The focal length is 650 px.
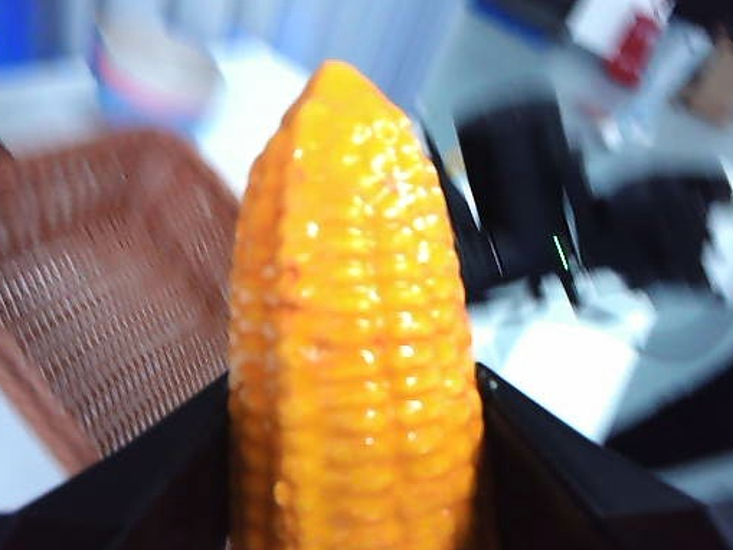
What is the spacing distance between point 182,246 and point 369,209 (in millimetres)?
418

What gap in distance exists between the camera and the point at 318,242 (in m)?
0.099

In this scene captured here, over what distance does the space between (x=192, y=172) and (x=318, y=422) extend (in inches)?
16.98

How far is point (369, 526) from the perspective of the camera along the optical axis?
0.312 feet

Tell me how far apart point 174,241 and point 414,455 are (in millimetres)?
429

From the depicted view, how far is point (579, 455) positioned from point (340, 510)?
0.114 ft

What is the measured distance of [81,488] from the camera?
8.5 cm

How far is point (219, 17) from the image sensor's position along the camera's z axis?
0.947m

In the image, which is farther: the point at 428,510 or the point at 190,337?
the point at 190,337

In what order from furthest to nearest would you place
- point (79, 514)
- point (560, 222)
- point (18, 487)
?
point (18, 487)
point (560, 222)
point (79, 514)

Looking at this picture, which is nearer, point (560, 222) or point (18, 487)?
point (560, 222)

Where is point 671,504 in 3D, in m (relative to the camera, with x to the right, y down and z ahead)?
(0.036, 0.027, 0.079)

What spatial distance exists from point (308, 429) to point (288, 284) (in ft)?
0.071

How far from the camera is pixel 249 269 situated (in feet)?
0.340

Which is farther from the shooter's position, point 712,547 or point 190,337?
point 190,337

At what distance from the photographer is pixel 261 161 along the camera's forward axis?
0.109 m

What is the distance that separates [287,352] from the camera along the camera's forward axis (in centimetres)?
9.8

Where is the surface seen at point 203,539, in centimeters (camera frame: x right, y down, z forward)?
(-2.5, 4.1, 10.3)

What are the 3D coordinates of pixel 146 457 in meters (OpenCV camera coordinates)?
(-0.031, 0.026, 0.093)

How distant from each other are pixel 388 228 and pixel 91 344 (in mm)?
404

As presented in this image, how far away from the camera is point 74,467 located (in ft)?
1.157

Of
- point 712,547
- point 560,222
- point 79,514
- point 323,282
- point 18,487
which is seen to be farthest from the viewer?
point 18,487

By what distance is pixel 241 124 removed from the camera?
2.772ft
